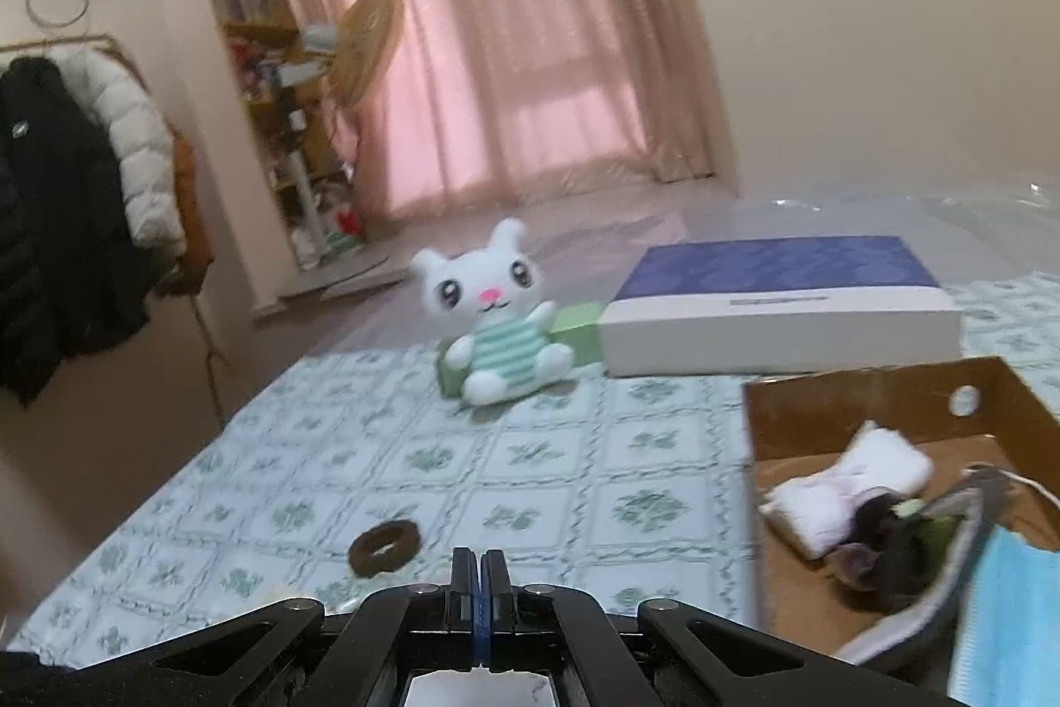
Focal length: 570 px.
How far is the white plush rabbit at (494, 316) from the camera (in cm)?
57.4
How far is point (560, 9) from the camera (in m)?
1.60
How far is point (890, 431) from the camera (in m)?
0.30
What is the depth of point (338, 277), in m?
1.61
